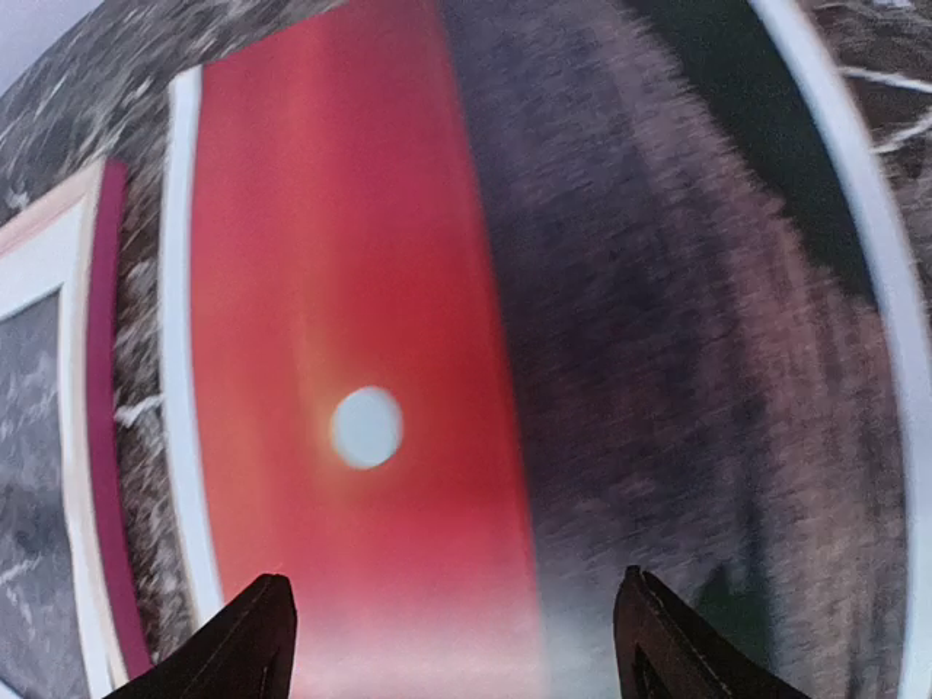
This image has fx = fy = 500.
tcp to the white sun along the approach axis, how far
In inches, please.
3.1 inches.
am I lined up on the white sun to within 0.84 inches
No.
